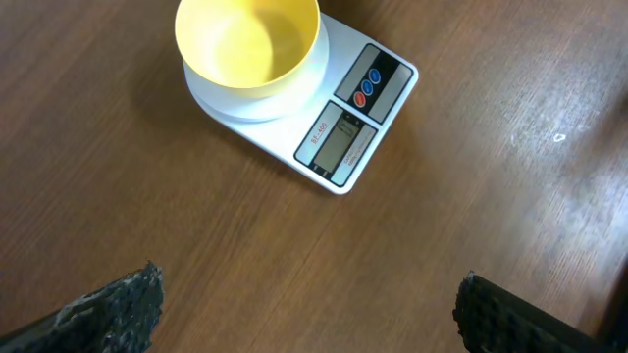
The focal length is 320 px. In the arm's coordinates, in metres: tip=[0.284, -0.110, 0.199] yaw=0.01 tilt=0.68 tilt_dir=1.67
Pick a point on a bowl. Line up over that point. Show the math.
Bowl: at (248, 41)
Spot straight below the gripper: (329, 261)
Offset right in the image ≈ -0.074 m
Offset up in the image ≈ 0.202 m
Image right, in the arm's axes = (cos(yaw), sin(yaw)) = (cos(0.01), sin(0.01)) = (1.000, 0.010)
Image up, in the arm's axes = (-sin(yaw), cos(yaw)) = (-0.010, 1.000)
Move = offset right × image right + offset up × image up = -0.074 × (1.000, 0.010) + 0.202 × (-0.010, 1.000) = (-0.076, 0.201) m
Goal = tip + move = (0.284, -0.110) + (-0.076, 0.201) = (0.208, 0.091) m
Distance to move = √((-0.076)² + 0.201²) = 0.215 m
Lined up before the move (within 0.02 m)? 0.215 ≥ 0.02, so no
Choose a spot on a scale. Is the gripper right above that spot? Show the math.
Scale: at (355, 120)
Spot straight below the gripper: (329, 261)
Offset right in the image ≈ 0.026 m
Offset up in the image ≈ 0.133 m
Image right, in the arm's axes = (cos(yaw), sin(yaw)) = (cos(0.01), sin(0.01)) = (1.000, 0.010)
Image up, in the arm's axes = (-sin(yaw), cos(yaw)) = (-0.010, 1.000)
Move = offset right × image right + offset up × image up = 0.026 × (1.000, 0.010) + 0.133 × (-0.010, 1.000) = (0.025, 0.133) m
Goal = tip + move = (0.284, -0.110) + (0.025, 0.133) = (0.309, 0.023) m
Distance to move = √(0.025² + 0.133²) = 0.135 m
Lined up (within 0.02 m)? 0.135 ≥ 0.02, so no
